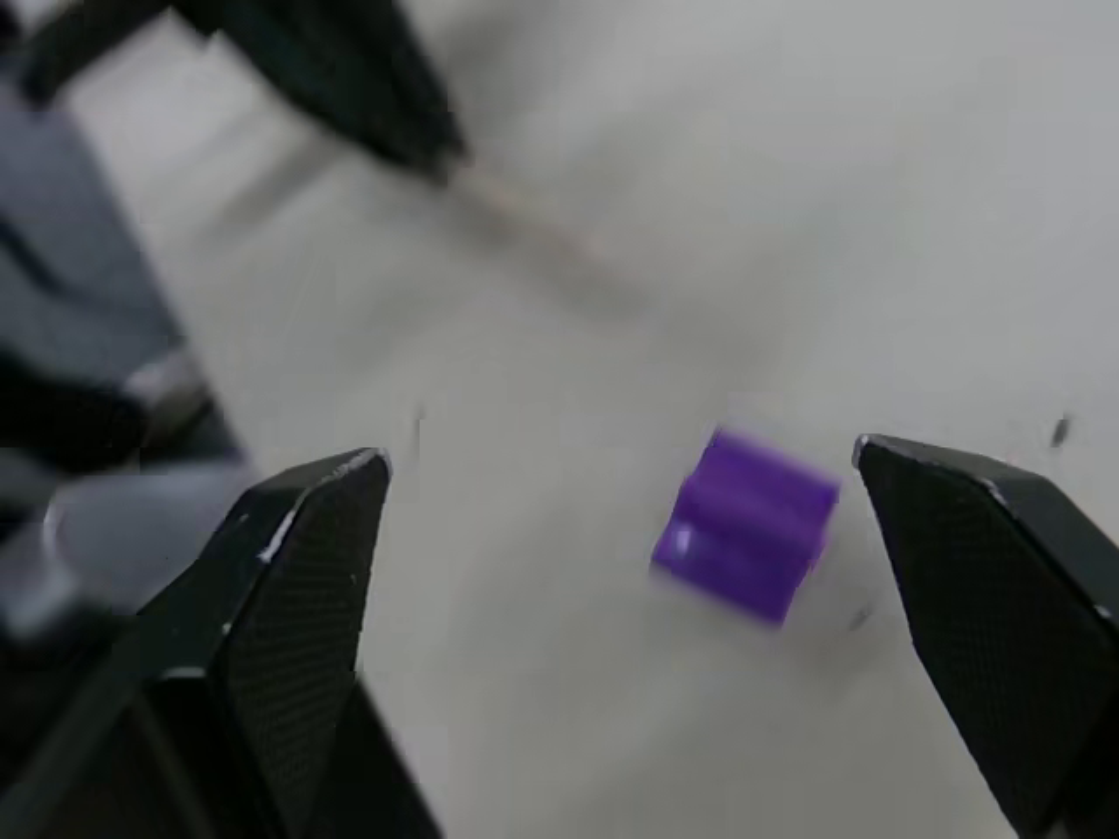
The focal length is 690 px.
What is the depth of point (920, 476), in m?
0.08
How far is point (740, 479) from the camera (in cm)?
13.6
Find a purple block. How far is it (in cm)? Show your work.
Position in the image: (743, 533)
Edge pixels: (716, 595), (781, 457)
Size in the image = sqrt((781 - 716)**2 + (595 - 457)**2) = 153 px
Real size ~ 3.1 cm
Depth = focal length * real size / size in the image = 690 * 3.1 / 153 = 14.0 cm
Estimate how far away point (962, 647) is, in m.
0.07
